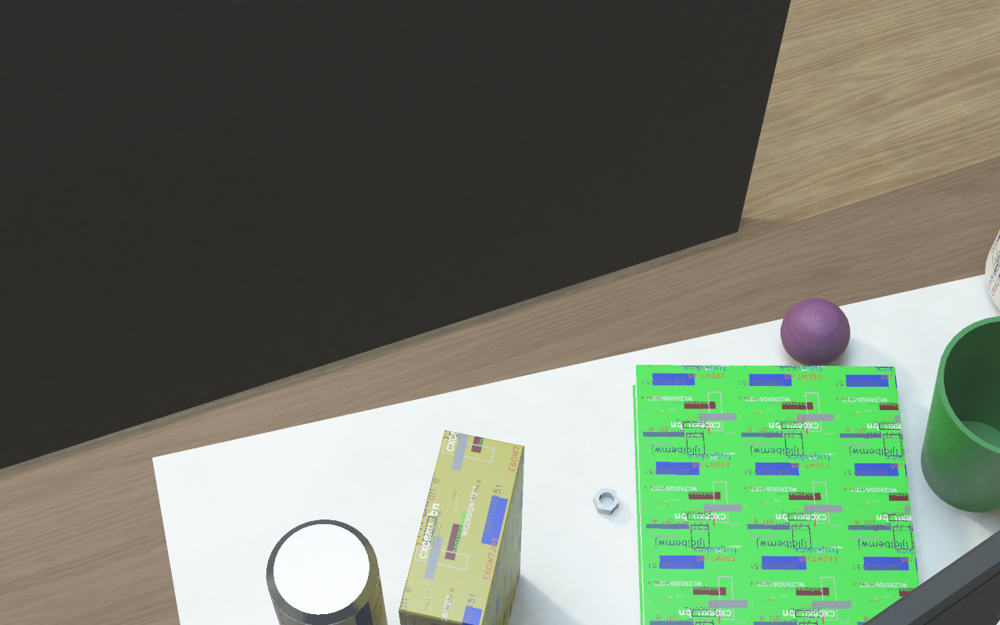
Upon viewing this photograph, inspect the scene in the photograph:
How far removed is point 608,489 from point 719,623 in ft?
0.339

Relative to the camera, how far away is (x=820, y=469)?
3.225 ft

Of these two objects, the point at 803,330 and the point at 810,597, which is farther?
the point at 803,330

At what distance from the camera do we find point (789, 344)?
102.3 cm

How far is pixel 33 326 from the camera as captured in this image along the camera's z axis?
1553 mm

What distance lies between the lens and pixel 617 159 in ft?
5.466

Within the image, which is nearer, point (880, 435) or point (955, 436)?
point (955, 436)

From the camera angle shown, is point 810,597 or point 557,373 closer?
point 810,597

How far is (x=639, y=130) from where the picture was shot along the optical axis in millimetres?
1636

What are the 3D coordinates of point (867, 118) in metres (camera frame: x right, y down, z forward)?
(0.401, -0.212, 1.950)

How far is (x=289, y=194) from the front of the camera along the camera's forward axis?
1520 mm

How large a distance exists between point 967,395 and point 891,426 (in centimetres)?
4.7

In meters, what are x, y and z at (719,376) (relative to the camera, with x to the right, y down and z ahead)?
(0.124, 0.036, 1.010)

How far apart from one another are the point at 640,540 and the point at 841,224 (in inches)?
9.65

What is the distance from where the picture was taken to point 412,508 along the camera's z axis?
3.283 feet

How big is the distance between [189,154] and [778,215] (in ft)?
2.351

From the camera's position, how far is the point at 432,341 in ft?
3.456
